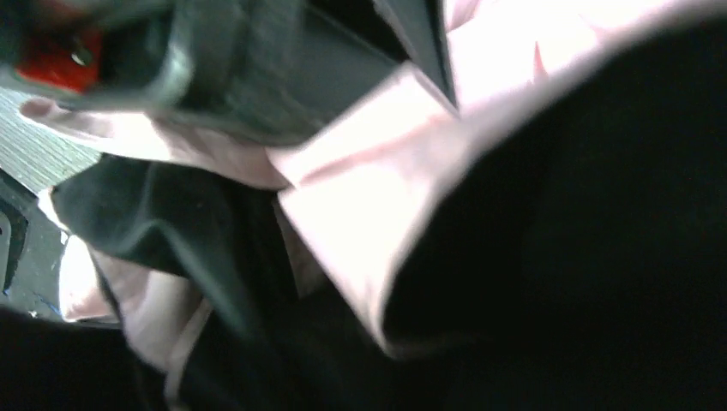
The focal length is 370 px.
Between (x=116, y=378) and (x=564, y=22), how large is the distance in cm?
15.1

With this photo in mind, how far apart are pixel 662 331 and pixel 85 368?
0.056 m

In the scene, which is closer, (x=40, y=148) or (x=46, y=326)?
(x=46, y=326)

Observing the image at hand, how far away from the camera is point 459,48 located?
13.6 centimetres

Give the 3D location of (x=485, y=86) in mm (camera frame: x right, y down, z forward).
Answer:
(45, -45, 137)

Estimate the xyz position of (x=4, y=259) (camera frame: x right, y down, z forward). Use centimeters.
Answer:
(-25.3, 3.7, 25.8)

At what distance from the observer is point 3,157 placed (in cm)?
24.4

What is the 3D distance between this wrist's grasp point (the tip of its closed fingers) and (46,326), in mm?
119

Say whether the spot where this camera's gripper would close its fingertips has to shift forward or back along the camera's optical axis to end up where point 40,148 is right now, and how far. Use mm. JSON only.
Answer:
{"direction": "forward", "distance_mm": 81}

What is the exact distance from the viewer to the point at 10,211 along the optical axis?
250mm

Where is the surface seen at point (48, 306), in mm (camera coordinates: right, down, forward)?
(-223, 70, 258)

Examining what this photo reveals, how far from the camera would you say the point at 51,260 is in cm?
24.9

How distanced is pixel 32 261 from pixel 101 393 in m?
0.299

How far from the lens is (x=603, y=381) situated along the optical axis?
36mm

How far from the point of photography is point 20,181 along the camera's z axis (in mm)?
244

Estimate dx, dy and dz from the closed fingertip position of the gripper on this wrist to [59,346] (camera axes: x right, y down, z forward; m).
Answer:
(-0.026, -0.004, -0.115)

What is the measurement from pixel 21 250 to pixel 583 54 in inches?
13.86

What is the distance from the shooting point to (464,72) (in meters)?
0.138

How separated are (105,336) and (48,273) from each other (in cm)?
28.9

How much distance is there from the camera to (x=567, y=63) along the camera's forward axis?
127 mm

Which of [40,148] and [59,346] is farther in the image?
[40,148]

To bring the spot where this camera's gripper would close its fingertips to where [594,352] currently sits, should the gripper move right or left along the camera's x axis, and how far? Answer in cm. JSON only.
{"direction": "right", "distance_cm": 2.7}

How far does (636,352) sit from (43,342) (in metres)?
0.054

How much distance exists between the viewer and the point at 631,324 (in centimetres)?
3.4
